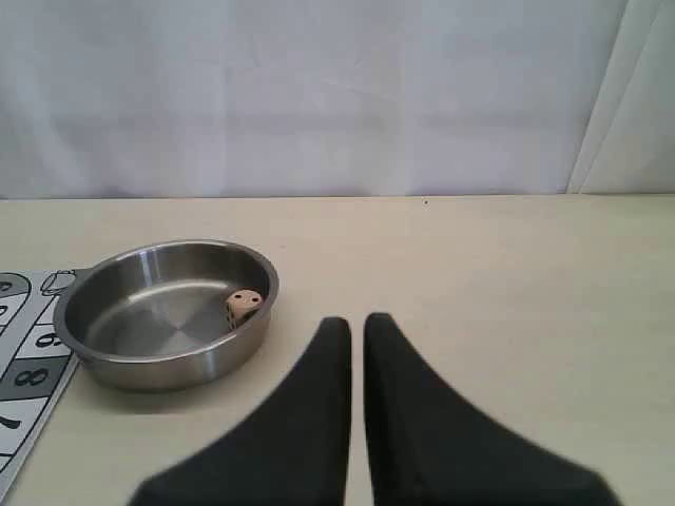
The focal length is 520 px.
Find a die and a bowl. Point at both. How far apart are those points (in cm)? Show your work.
Die: pixel (244, 308), depth ~ 44.3 cm
Bowl: pixel (159, 368), depth ~ 36.3 cm
Gap across the image ~ 5.3 cm
Depth gap = 44.3 - 36.3 = 8.0 cm
Total distance = sqrt(gap across the image**2 + depth gap**2) = sqrt(5.3**2 + 8.0**2) = 9.6 cm
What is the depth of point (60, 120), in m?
0.663
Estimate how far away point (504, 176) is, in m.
0.727
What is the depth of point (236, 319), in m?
0.448
